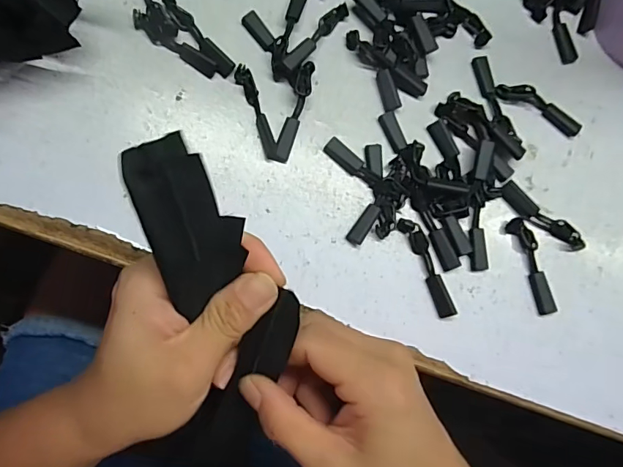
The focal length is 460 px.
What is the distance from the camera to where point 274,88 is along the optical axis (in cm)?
26.8

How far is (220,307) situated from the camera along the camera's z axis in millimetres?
189

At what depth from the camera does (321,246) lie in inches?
10.20

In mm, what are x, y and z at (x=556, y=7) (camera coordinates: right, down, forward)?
(149, -139, 298)

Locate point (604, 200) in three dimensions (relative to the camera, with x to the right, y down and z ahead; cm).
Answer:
(17.2, -1.9, 28.9)

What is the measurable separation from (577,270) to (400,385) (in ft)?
0.493

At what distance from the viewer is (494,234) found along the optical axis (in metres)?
0.275

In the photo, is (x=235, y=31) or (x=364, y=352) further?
(x=235, y=31)

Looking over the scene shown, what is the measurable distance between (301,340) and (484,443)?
0.619 meters

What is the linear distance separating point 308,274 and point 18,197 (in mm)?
162

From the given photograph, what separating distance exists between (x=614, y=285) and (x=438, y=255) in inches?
4.14

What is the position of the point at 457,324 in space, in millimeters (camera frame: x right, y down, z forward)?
(81, 51, 264)

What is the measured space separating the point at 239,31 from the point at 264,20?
1.7 centimetres

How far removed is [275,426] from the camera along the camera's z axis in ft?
0.669

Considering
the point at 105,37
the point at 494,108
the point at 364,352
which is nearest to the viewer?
the point at 364,352

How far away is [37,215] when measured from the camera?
23.7 centimetres

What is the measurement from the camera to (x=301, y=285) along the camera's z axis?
254mm

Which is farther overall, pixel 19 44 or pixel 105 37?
pixel 105 37

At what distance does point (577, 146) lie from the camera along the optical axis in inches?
11.45

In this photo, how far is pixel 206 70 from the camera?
0.859ft

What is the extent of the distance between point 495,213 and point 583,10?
143mm

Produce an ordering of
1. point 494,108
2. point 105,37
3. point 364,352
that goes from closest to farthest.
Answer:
1. point 364,352
2. point 105,37
3. point 494,108

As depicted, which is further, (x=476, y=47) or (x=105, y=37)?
(x=476, y=47)
